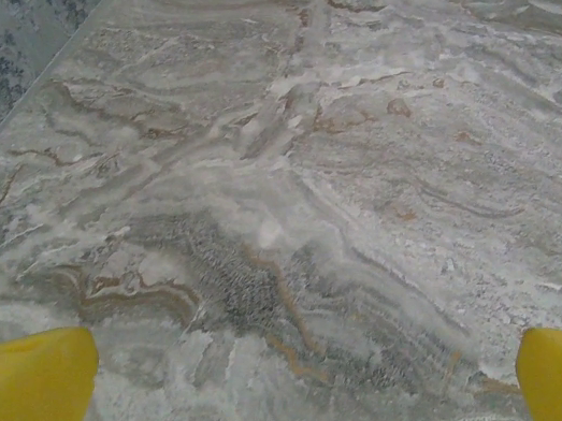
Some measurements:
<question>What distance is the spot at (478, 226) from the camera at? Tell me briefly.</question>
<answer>Measured from the camera, the spot at (478, 226) is 19.2 cm away.</answer>
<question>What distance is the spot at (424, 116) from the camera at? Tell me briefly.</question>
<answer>Measured from the camera, the spot at (424, 116) is 23.5 cm away.</answer>
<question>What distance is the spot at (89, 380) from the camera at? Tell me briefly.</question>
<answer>Measured from the camera, the spot at (89, 380) is 9.6 cm away.</answer>
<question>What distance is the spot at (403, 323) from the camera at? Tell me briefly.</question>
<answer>Measured from the camera, the spot at (403, 323) is 17.1 cm away.</answer>
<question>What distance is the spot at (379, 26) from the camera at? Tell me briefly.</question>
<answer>Measured from the camera, the spot at (379, 26) is 28.8 cm away.</answer>
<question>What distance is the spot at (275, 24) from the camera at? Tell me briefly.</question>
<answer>Measured from the camera, the spot at (275, 24) is 30.2 cm away.</answer>
